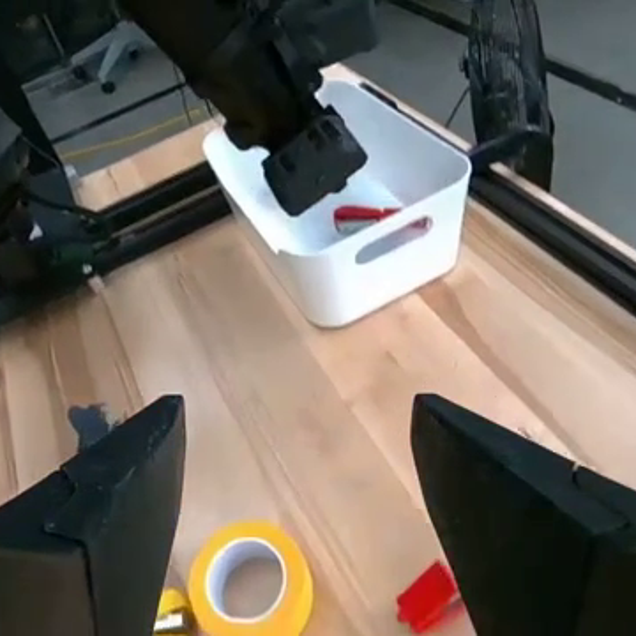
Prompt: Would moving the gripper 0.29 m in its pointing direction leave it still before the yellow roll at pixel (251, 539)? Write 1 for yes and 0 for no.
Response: 0

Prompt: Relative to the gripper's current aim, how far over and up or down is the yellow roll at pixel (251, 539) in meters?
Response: Left by 0.012 m / down by 0.160 m

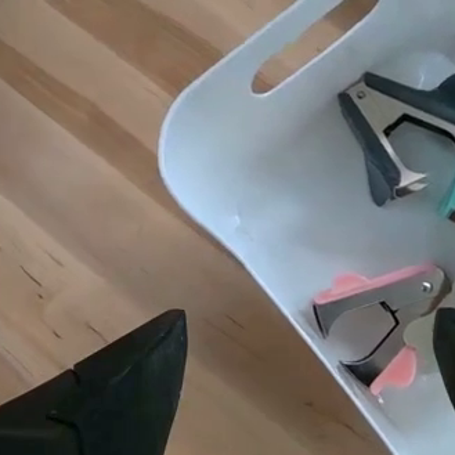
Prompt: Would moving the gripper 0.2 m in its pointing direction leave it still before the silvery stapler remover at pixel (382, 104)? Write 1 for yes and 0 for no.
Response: 0

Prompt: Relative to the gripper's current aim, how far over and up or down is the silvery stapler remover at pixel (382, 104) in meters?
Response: Right by 0.034 m / up by 0.046 m

